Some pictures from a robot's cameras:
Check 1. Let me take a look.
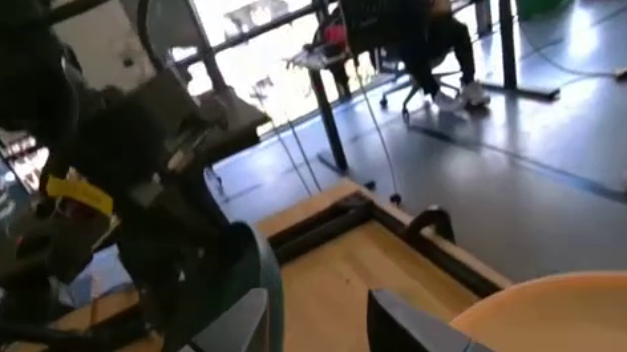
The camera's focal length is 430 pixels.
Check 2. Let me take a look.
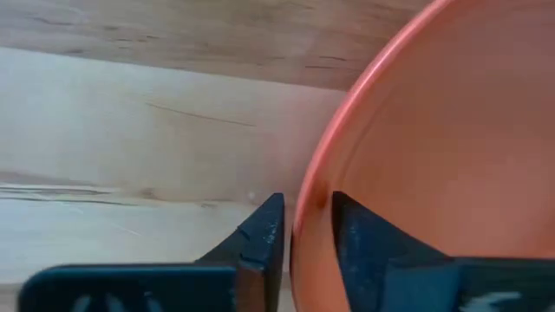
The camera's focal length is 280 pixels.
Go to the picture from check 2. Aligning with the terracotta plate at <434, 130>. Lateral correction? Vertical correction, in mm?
54 to the right; 24 up
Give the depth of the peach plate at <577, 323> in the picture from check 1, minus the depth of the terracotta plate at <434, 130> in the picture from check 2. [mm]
120
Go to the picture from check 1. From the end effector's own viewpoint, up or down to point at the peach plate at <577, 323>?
down
